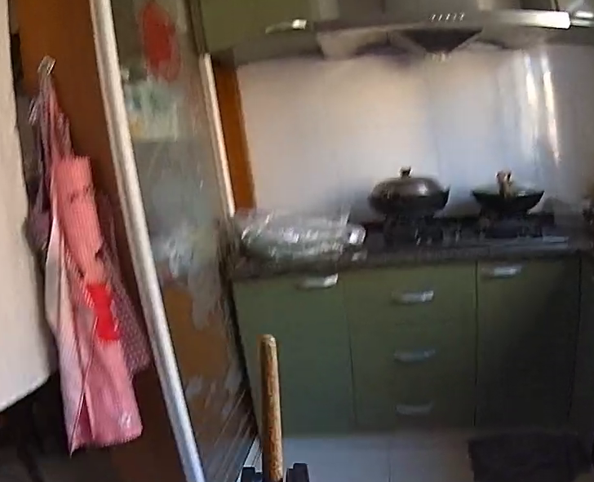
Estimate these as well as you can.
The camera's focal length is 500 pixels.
Query: camera-to-surface at (242, 192) minus camera-to-surface at (82, 332)?
(A) 0.28 m
(B) 0.53 m
(C) 0.15 m
(D) 1.00 m
Result: D
Query: What is the depth value of the surface at (407, 342)?
(A) 1.19 m
(B) 1.76 m
Result: B
Query: Check: the surface at (572, 52) nearer than 4 m to camera?
(A) No
(B) Yes
Result: B
Query: What's the difference between how far the surface at (263, 57) is and how far the surface at (390, 391) is from the camera?
(A) 0.30 m
(B) 0.08 m
(C) 0.16 m
(D) 0.56 m
Result: A
Query: What's the depth of the surface at (330, 455) in this frame?
(A) 3.12 m
(B) 1.87 m
Result: B
Query: If I drew a straight line from the surface at (572, 52) to the surface at (242, 192), how long would it be?
(A) 1.68 m
(B) 1.07 m
(C) 0.68 m
(D) 2.64 m
Result: A
Query: How far would I have to move to get from the surface at (263, 57) to the surface at (330, 455) in a straight line?
(A) 0.88 m
(B) 1.70 m
Result: B
